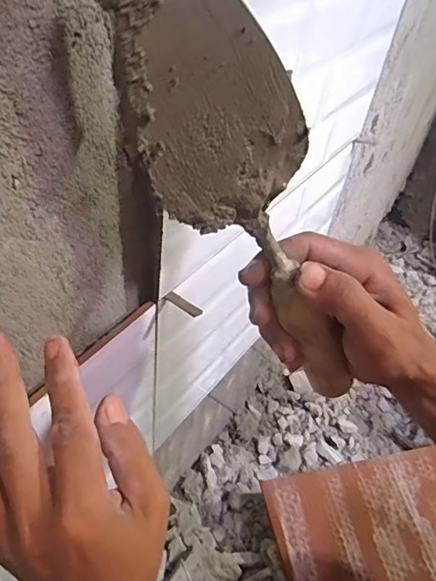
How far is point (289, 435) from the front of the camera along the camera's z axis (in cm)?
88.4

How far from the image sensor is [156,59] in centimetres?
20.5

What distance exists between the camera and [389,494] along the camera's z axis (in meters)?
0.746

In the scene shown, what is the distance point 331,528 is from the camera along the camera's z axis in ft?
2.297

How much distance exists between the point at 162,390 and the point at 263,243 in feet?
0.818

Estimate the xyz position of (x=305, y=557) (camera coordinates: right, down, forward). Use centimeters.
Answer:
(12.3, 37.7, 67.0)

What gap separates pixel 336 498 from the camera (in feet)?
2.380

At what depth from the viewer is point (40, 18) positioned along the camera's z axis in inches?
7.75

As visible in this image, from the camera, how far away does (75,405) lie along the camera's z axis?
0.781ft

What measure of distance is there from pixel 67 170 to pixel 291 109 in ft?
0.407

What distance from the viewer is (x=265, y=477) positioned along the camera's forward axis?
2.674 ft

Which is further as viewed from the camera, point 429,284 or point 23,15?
point 429,284

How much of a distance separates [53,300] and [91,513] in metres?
0.128

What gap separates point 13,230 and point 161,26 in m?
0.121

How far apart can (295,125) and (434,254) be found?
1.131 meters

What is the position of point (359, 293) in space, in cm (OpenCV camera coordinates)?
(8.2, 0.2, 28.1)

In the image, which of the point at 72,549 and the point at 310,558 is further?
the point at 310,558

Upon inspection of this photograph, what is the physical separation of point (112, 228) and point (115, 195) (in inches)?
0.95

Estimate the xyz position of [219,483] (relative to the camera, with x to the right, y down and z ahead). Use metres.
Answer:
(0.002, 0.317, 0.771)

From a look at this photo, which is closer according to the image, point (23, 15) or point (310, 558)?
point (23, 15)

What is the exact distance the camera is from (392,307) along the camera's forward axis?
0.291 m

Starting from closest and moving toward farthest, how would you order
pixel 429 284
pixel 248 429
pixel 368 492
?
1. pixel 368 492
2. pixel 248 429
3. pixel 429 284

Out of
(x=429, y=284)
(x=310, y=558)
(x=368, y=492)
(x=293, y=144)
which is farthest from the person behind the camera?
(x=429, y=284)
